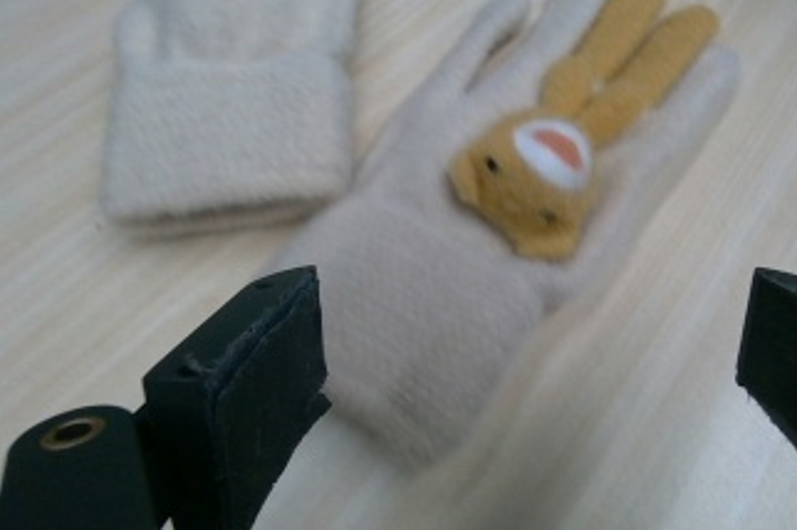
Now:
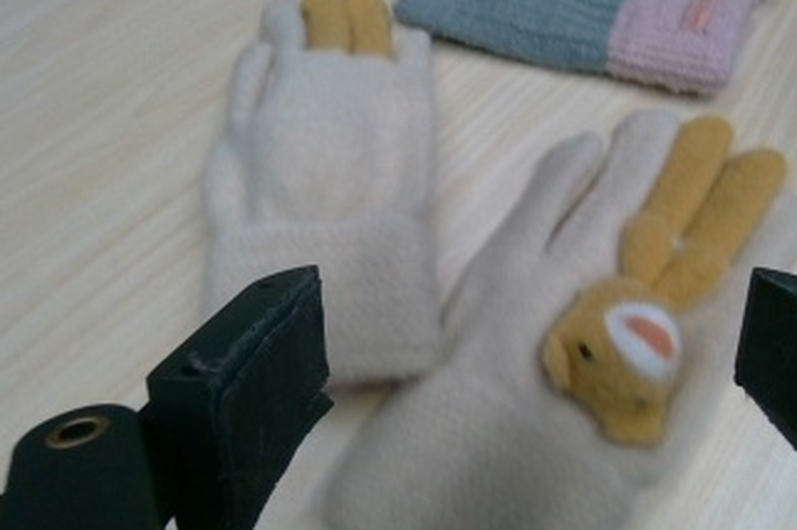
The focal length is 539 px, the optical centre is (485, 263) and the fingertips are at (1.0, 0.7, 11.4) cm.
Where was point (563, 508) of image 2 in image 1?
[462, 307]
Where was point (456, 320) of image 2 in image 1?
[372, 160]
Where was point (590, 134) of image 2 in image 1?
out of view
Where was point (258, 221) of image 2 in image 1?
[167, 60]
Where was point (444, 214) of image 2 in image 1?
[369, 74]
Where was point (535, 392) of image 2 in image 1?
[443, 210]
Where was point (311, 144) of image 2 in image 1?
out of view
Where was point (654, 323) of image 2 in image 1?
[563, 136]
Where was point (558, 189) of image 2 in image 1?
[479, 37]
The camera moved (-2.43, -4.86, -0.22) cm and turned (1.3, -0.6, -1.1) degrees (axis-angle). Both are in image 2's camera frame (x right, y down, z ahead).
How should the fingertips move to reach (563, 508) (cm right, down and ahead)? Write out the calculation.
Match in image 1: (462, 307)
Lens distortion: small
Without the rotation = (462, 307) rotated by (-1.3, 0.6, 1.1) degrees = (467, 319)
Shift in y = 319 - 508 = -189 px
Pixels from centre = 319 - 263 = 56 px
Depth = (focal length * move down - pixels from centre * move ahead) / shift = (539 * (-4.86) - 56 * (-0.22)) / (-189) = (-2619.54 - (-12.32)) / (-189) = -2607.22 / (-189) = 13.8 cm
Right of the camera = (x - centre x) * depth / focal length = (563 - 485) * 13.8 / 539 = 2.0 cm
Down from the camera = (y - centre y) * depth / focal length = (508 - 263) * 13.8 / 539 = 6.3 cm
From the fingertips = (right, down, depth) - fingertips = (2.0, 6.3, 13.8) - (1.0, 0.7, 11.4) = (1.0, 5.6, 2.4) cm
Between the fingers? no
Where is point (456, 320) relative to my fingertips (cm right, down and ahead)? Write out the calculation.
Match in image 1: (372, 160)
Lens distortion: small
Without the rotation = (372, 160) rotated by (-1.3, 0.6, 1.1) degrees = (380, 171)
Shift in y = 171 - 320 = -149 px
Pixels from centre = 171 - 263 = -92 px
Depth = (focal length * move down - pixels from centre * move ahead) / shift = (539 * (-4.86) - (-92) * (-0.22)) / (-149) = (-2619.54 - 20.24) / (-149) = -2639.78 / (-149) = 17.7 cm
Right of the camera = (x - centre x) * depth / focal length = (456 - 485) * 17.7 / 539 = -1.0 cm
Down from the camera = (y - centre y) * depth / focal length = (320 - 263) * 17.7 / 539 = 1.9 cm
From the fingertips = (right, down, depth) - fingertips = (-1.0, 1.9, 17.7) - (1.0, 0.7, 11.4) = (-2.0, 1.2, 6.3) cm
Between the fingers? no
